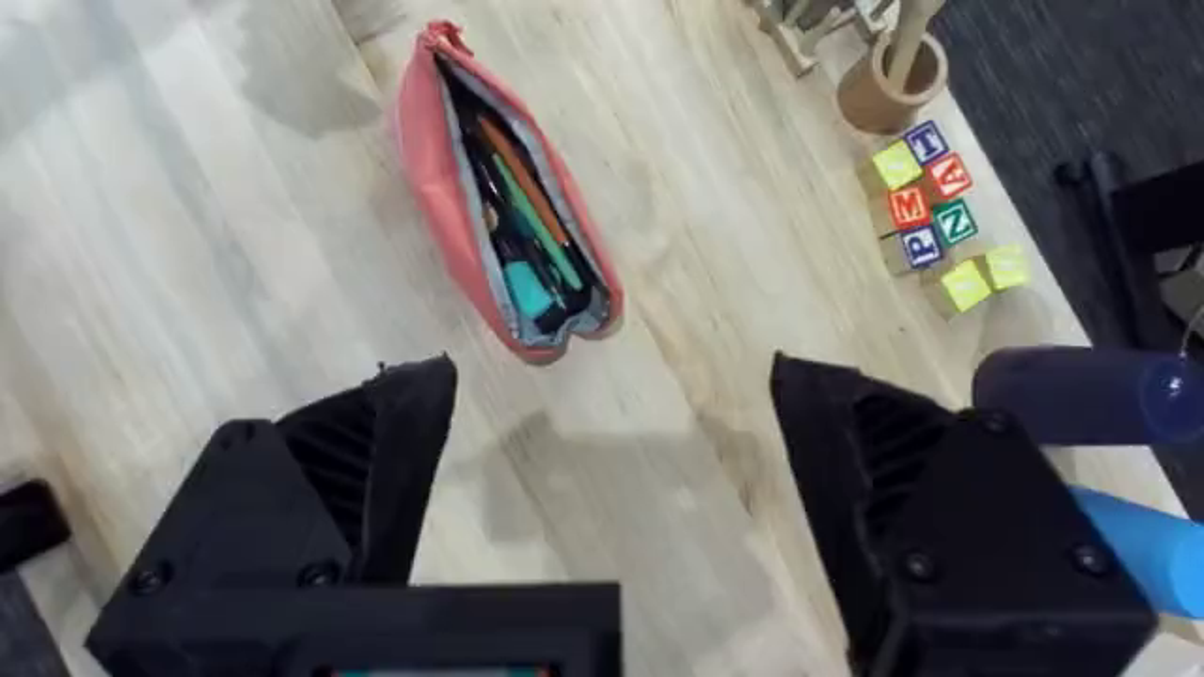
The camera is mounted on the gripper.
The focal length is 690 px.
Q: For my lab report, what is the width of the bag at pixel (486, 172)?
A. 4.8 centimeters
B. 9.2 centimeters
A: B
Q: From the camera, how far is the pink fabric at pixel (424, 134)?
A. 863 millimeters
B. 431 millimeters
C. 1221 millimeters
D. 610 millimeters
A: B
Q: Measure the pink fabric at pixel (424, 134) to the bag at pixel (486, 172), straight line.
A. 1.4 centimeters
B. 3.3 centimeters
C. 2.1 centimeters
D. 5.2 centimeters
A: D
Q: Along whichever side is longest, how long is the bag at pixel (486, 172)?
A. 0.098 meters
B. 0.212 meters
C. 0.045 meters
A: B
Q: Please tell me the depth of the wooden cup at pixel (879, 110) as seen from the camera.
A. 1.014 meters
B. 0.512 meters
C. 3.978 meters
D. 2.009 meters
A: B
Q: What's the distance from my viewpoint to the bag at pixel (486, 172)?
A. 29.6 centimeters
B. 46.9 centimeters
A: B
